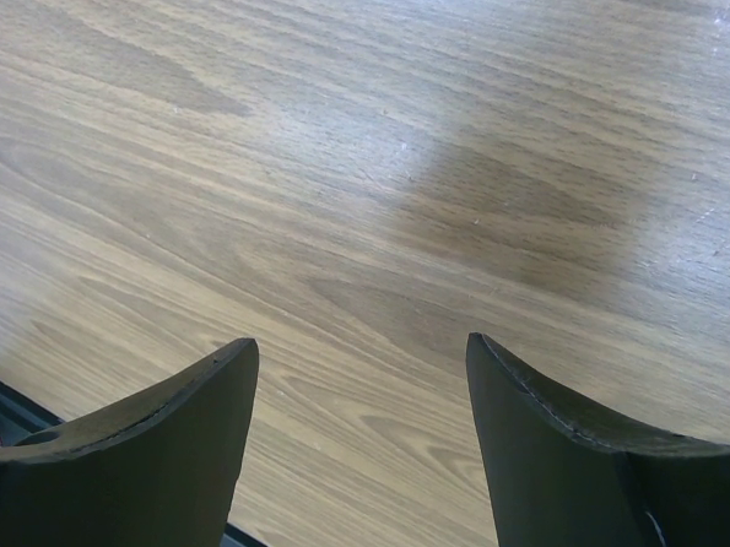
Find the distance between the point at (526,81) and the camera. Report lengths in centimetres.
13.5cm
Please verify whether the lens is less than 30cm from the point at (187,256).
yes
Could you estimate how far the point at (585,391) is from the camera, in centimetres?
17.3cm
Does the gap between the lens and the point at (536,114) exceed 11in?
no
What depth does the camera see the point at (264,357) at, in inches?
9.7in
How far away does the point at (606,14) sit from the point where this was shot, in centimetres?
11.9cm
